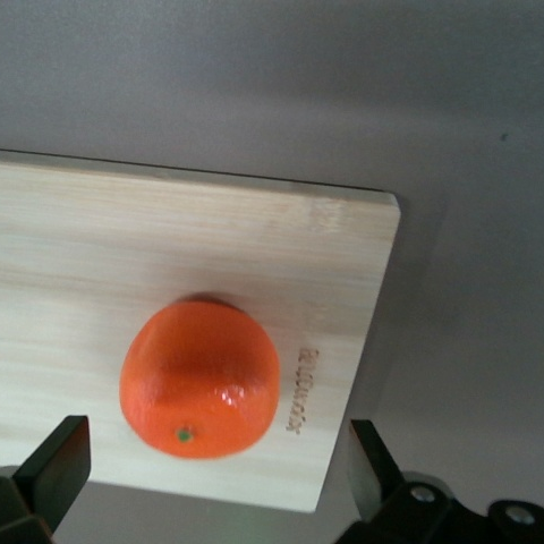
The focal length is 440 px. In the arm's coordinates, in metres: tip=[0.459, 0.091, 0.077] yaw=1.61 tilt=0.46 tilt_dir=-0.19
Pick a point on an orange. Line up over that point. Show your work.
Orange: pixel (200, 376)
Spot straight below the gripper: (227, 401)
Offset right in the image: about -0.012 m
Offset up in the image: about 0.010 m
Image right, in the arm's axes = (cos(yaw), sin(yaw)) = (cos(1.61), sin(1.61)) = (-0.039, 0.999)
Image up, in the arm's axes = (-sin(yaw), cos(yaw)) = (-0.999, -0.039)
Move = offset right * image right + offset up * image up = -0.012 * (-0.039, 0.999) + 0.010 * (-0.999, -0.039) = (-0.010, -0.012) m
Target = tip + move = (0.459, 0.091) + (-0.010, -0.012) = (0.449, 0.079) m
Length of the move = sqrt((-0.010)^2 + (-0.012)^2) = 0.016 m
Lined up to begin with (within 0.02 m)? 0.016 < 0.02, so yes
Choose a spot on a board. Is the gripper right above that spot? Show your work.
Board: pixel (28, 265)
Spot straight below the gripper: (227, 401)
Offset right in the image: about -0.107 m
Offset up in the image: about 0.032 m
Image right, in the arm's axes = (cos(yaw), sin(yaw)) = (cos(1.61), sin(1.61)) = (-0.039, 0.999)
Image up, in the arm's axes = (-sin(yaw), cos(yaw)) = (-0.999, -0.039)
Move = offset right * image right + offset up * image up = -0.107 * (-0.039, 0.999) + 0.032 * (-0.999, -0.039) = (-0.028, -0.108) m
Target = tip + move = (0.459, 0.091) + (-0.028, -0.108) = (0.431, -0.017) m
Length of the move = sqrt((-0.028)^2 + (-0.108)^2) = 0.112 m
Lined up (within 0.02 m)? 0.112 >= 0.02, so no
